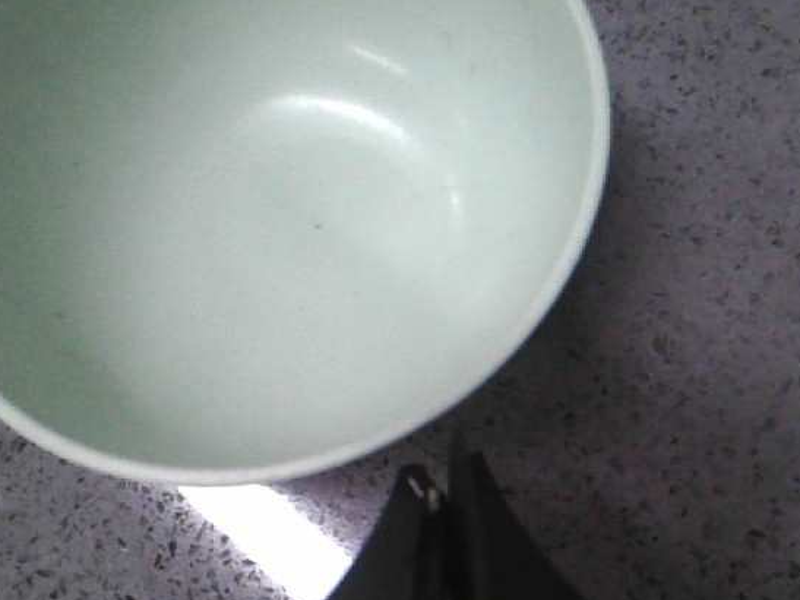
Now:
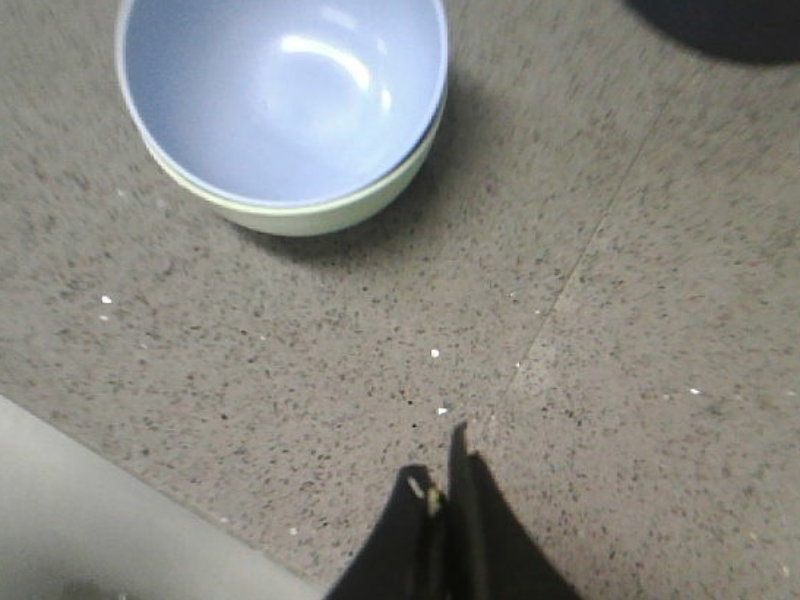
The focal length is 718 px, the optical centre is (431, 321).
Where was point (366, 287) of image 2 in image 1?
hidden
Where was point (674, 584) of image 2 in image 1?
out of view
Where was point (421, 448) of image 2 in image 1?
out of view
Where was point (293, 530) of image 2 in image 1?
out of view
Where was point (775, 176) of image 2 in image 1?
out of view
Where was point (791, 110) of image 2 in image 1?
out of view
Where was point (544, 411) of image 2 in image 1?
out of view
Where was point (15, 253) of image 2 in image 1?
out of view
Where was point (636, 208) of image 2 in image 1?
out of view
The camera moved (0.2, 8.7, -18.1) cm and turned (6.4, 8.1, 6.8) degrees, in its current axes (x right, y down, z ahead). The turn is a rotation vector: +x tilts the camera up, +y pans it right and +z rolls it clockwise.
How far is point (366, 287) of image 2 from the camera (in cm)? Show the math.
In image 1: hidden, so can't triangulate
Depth by eye: about 33.6 cm
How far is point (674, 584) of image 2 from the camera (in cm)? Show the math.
In image 1: out of view, so can't triangulate
Depth by eye: about 28.6 cm
